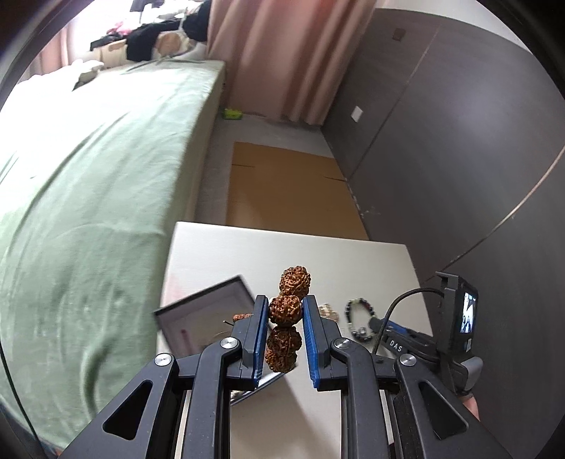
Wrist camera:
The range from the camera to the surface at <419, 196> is 71.5 cm.
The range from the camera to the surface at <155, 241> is 27.9 cm.
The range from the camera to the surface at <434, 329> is 59.5 cm.
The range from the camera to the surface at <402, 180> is 79.7 cm.
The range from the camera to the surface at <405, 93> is 69.6 cm.
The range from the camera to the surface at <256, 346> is 7.9 cm.
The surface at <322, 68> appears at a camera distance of 107.1 cm.
